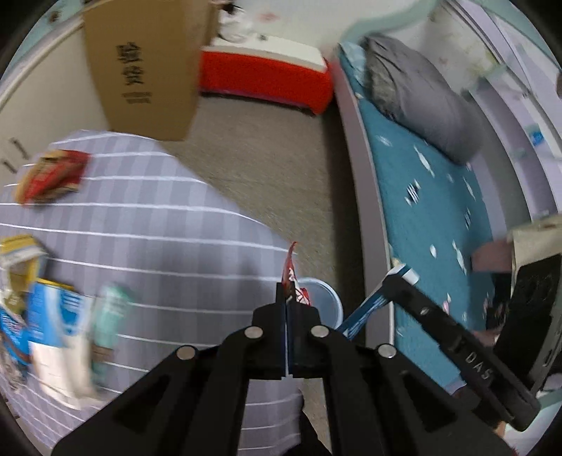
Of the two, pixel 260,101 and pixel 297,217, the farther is pixel 260,101.
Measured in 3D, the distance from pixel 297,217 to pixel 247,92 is 818 millimetres.
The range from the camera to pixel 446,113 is 742 millimetres.
